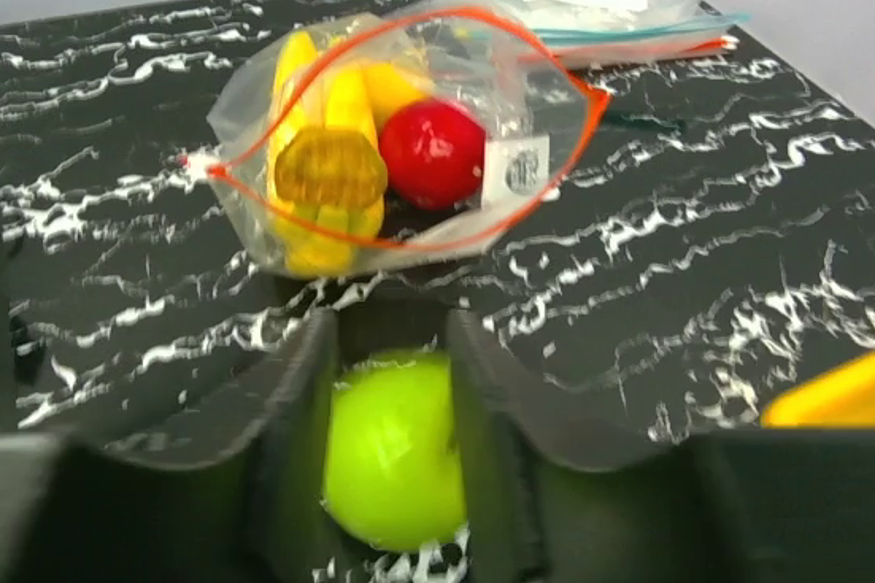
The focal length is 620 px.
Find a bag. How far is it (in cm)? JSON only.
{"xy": [439, 99], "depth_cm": 40.8}
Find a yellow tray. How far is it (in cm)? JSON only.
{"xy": [858, 393], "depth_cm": 31.1}
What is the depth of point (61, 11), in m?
0.605
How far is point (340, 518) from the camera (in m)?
0.231
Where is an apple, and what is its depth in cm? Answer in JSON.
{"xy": [431, 142], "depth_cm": 39.8}
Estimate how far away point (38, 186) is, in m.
0.427
